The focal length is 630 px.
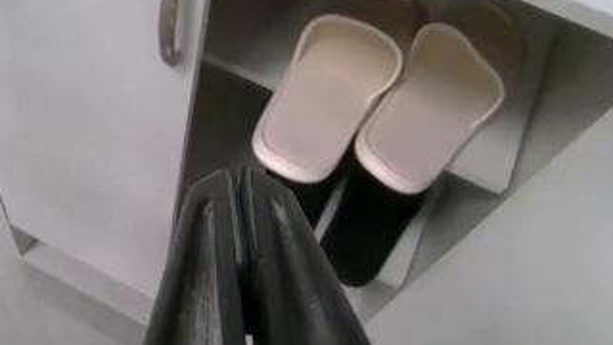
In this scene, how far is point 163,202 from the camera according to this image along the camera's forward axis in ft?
2.42

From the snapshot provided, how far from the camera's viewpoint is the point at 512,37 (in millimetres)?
622

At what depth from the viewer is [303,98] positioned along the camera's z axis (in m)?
0.57

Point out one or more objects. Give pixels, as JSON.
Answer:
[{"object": "cream slippers", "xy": [416, 114]}]

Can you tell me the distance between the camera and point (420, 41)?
0.60 m

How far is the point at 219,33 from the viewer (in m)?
0.61

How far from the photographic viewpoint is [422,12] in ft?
2.09
